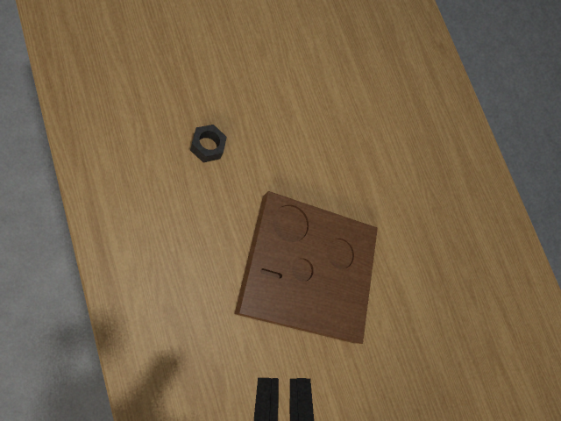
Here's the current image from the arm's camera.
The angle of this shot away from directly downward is 25°.
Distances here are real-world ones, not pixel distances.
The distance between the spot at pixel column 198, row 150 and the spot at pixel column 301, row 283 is 17 cm.
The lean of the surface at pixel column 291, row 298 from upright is 90°.
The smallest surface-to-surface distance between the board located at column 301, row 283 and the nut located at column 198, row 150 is 6 cm.
